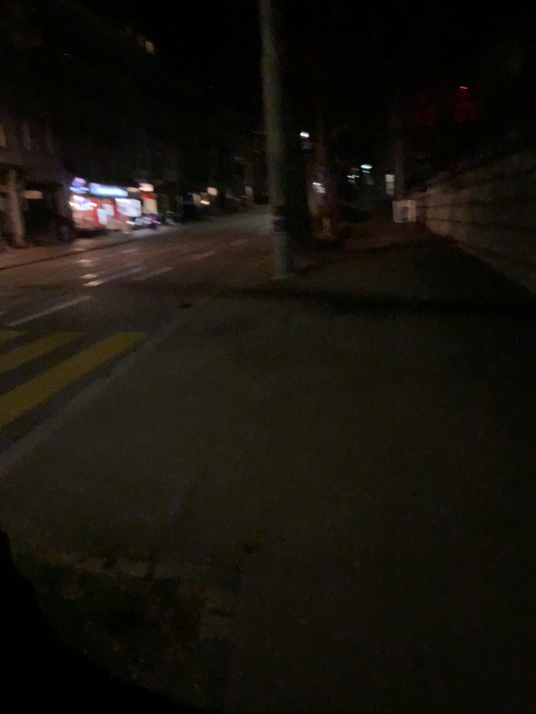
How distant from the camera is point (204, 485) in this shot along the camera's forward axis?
134 inches

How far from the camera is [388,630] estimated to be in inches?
82.0

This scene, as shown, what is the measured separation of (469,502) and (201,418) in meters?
2.24

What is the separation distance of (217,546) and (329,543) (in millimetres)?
507

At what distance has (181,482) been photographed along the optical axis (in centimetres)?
347

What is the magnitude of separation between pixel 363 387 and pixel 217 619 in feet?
9.77

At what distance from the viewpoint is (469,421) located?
4.00 metres

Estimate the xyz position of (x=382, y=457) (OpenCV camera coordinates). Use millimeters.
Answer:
(689, 646, 3557)

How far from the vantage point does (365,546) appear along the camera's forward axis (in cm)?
263

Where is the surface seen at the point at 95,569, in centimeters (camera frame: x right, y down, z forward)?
(-73, 94, 255)

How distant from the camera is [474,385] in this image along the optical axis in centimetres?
474

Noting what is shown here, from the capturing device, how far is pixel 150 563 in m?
2.61

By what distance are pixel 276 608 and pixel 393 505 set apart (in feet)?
3.09

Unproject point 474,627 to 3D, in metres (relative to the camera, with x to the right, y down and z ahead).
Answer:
(0.72, 0.96, 2.06)

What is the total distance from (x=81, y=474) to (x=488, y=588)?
2.59 m

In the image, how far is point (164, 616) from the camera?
2.28 meters

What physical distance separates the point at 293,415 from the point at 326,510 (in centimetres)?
151

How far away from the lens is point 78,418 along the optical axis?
4.96 meters
